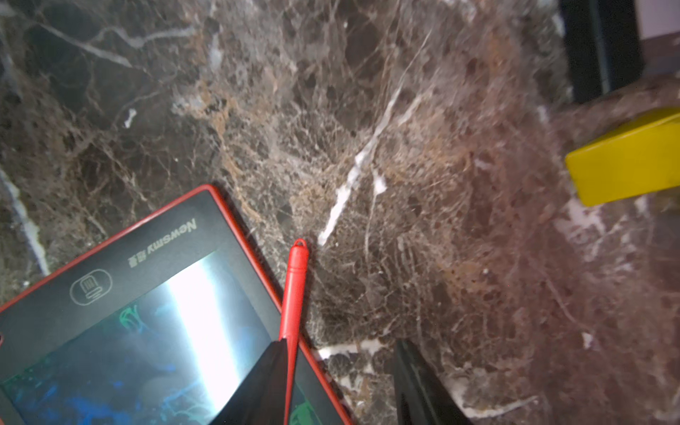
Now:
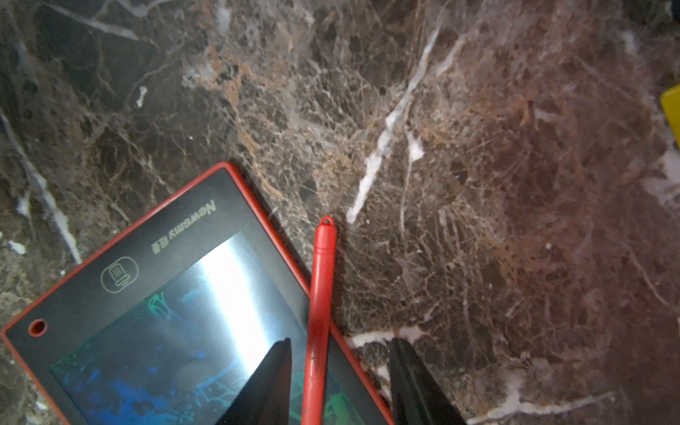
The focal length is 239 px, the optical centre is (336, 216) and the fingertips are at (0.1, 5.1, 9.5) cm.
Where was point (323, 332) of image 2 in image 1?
[293, 344]
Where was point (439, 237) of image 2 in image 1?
[397, 260]
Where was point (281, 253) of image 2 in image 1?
[257, 270]
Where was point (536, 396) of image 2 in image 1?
[476, 402]
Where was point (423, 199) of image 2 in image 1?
[385, 227]
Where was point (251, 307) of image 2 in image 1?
[222, 322]
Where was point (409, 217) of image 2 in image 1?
[373, 242]
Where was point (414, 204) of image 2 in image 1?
[377, 231]
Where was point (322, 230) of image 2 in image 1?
[296, 251]
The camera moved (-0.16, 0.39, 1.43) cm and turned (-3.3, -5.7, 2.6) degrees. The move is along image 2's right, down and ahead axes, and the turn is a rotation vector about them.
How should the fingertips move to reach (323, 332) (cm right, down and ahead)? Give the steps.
Match in image 1: (293, 344)
Lens distortion: small
Without the rotation = (293, 344) rotated by (3.3, 5.7, -2.6) degrees = (323, 327)
Parallax in y = 327 - 332 = -5 px, too small to triangulate
Depth by eye ≈ 10.7 cm
Right of the camera ≈ -0.6 cm
Down from the camera ≈ 4.8 cm
From the fingertips = (right, down, depth) - fingertips = (-0.6, 4.8, 10.7) - (0.1, 5.1, 9.5) = (-0.7, -0.3, 1.2) cm
Between the fingers? maybe
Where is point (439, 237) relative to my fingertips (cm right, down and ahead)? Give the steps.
Match in image 1: (397, 260)
Lens distortion: small
Without the rotation = (397, 260) rotated by (3.3, 5.7, -2.6) degrees = (424, 244)
Parallax in x = 424 - 439 = -15 px
Pixels from centre = 424 - 336 = 88 px
Depth = (focal length * move right - pixels from centre * move ahead) / parallax = (239 * (-0.16) - 88 * 1.43) / (-15) = (-38.24 - 125.84) / (-15) = -164.08 / (-15) = 10.9 cm
Right of the camera = (x - centre x) * depth / focal length = (439 - 336) * 10.9 / 239 = 4.7 cm
Down from the camera = (y - centre y) * depth / focal length = (237 - 216) * 10.9 / 239 = 1.0 cm
From the fingertips = (right, down, depth) - fingertips = (4.7, 1.0, 10.9) - (0.1, 5.1, 9.5) = (4.6, -4.1, 1.4) cm
Between the fingers? no
